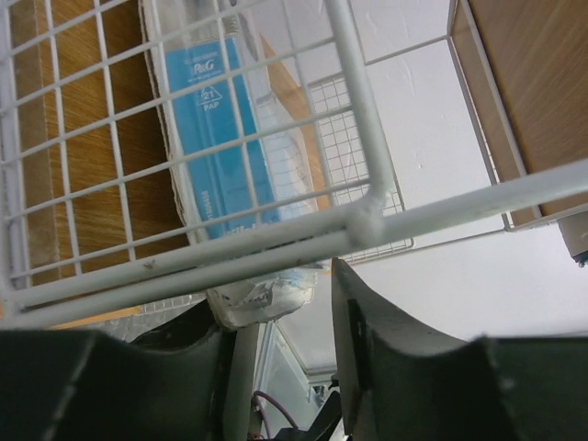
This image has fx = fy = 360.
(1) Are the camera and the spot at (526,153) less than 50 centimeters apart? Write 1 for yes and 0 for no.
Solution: 1
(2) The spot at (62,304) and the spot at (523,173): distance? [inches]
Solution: 10.8 inches.
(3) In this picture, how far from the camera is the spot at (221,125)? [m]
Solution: 0.089 meters.
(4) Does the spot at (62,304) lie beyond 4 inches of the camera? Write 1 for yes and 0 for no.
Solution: 0
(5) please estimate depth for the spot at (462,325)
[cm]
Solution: 77.8 centimeters.
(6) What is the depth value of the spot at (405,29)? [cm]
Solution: 45.1 centimeters.
